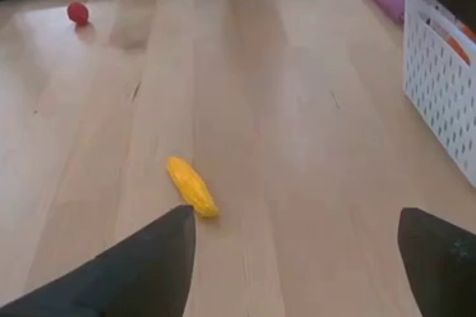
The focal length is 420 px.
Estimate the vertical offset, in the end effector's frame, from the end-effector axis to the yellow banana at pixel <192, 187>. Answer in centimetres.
5.0 centimetres down
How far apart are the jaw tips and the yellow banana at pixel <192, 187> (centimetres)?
15.9 centimetres
